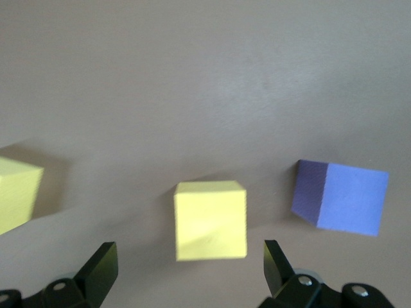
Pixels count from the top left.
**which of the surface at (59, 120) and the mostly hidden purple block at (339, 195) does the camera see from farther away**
the surface at (59, 120)

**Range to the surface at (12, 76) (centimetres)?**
25.6cm

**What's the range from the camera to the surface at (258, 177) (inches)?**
10.9in

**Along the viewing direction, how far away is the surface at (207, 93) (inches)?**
10.6in

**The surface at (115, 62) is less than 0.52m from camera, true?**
yes

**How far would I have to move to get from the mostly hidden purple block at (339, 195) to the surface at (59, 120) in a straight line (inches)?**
11.4in

